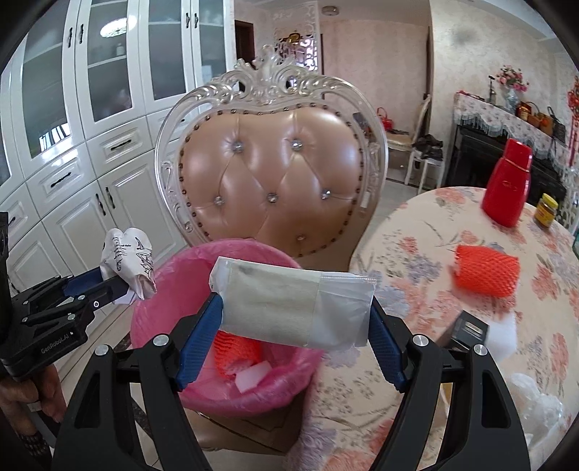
Find which of the flowered table at pixel (452, 232) and pixel (147, 243) lies farther from the camera.
flowered table at pixel (452, 232)
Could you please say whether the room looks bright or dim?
It looks bright.
How far into the scene is pixel (246, 139), counting from the camera (metres)?
0.428
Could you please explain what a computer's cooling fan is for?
It moves air through the computer to carry heat away from its parts.
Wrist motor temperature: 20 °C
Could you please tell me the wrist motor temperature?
The wrist motor temperature is 20 °C.
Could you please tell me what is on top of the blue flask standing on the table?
The flask is red, not blue.
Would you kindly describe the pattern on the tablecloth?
The tablecloth has a floral pattern in soft, muted colours on a pale background.
Work out how far pixel (147, 243) is from the flowered table at pixel (452, 232). Give it in metres.
0.527
